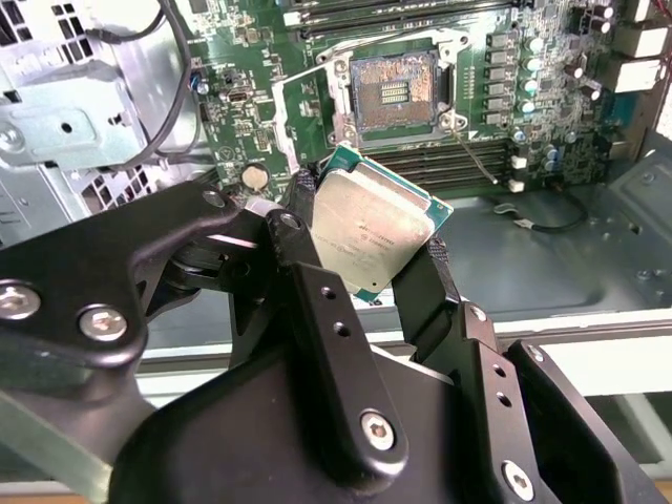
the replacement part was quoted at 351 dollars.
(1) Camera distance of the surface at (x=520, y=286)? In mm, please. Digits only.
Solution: 256
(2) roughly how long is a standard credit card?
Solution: a standard credit card is about 8.6 centimetres long.
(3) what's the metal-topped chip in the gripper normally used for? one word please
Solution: computing
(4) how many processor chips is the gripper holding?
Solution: just one
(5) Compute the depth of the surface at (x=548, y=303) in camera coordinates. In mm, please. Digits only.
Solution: 241
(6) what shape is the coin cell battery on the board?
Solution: it's round and flat, like a coin.
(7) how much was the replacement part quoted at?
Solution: 351 dollars
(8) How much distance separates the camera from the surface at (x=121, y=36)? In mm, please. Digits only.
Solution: 284
